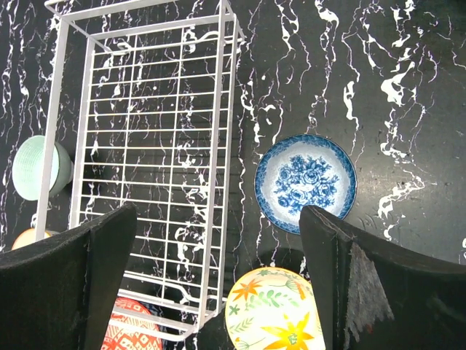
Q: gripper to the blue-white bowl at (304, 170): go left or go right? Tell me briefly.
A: Right for the blue-white bowl at (304, 170).
